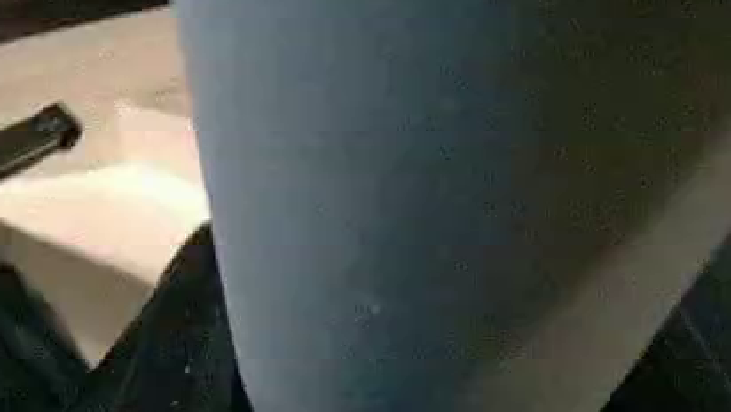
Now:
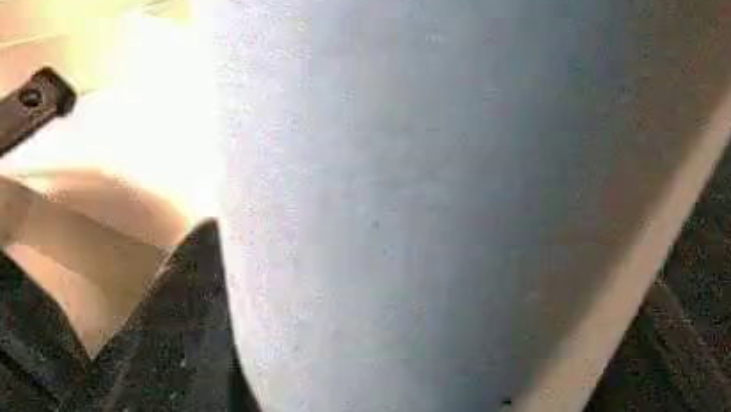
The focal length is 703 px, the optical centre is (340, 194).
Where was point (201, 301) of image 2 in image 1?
on the gripper
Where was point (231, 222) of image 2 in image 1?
on the gripper
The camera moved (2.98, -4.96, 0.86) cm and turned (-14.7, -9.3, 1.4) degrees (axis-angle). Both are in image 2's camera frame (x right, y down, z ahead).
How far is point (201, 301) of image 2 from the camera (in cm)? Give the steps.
Match in image 1: it moves with the camera, so can't triangulate
Estimated depth ≈ 7.8 cm
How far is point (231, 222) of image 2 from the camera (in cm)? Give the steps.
Match in image 1: it moves with the camera, so can't triangulate
Estimated depth ≈ 6.3 cm
